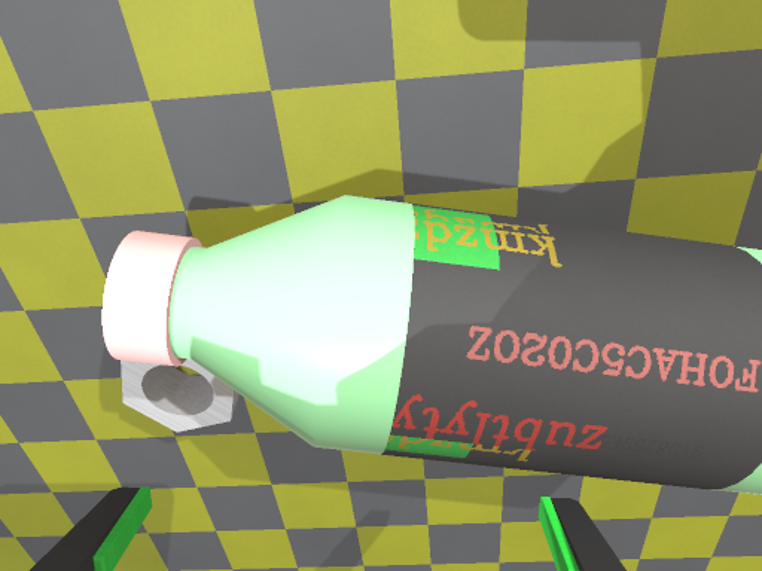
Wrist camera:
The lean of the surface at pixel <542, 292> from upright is 33 degrees.
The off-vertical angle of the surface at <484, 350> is 54 degrees.
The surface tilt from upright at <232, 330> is 53 degrees.
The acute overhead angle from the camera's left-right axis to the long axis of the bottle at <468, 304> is 8 degrees.
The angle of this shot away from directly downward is 35 degrees.
